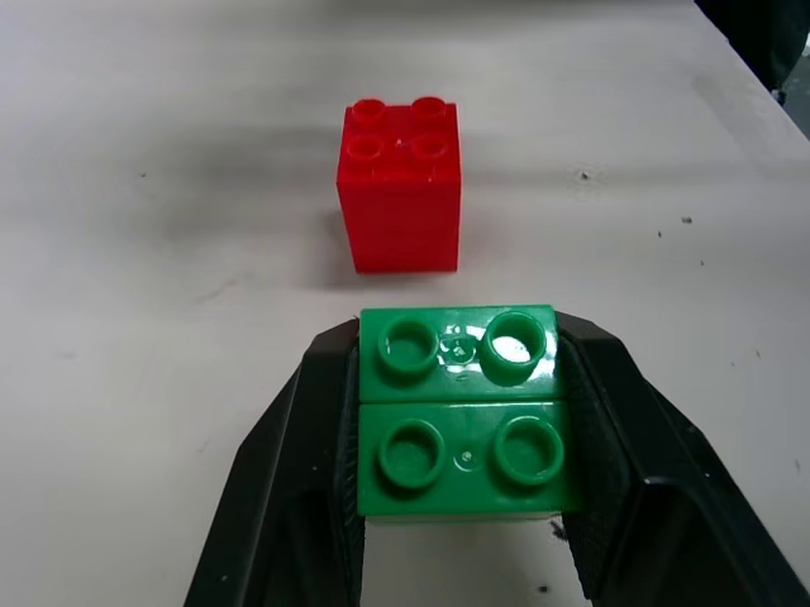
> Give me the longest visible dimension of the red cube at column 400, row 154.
roughly 45 millimeters
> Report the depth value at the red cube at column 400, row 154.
roughly 124 millimeters
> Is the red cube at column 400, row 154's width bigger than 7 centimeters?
no
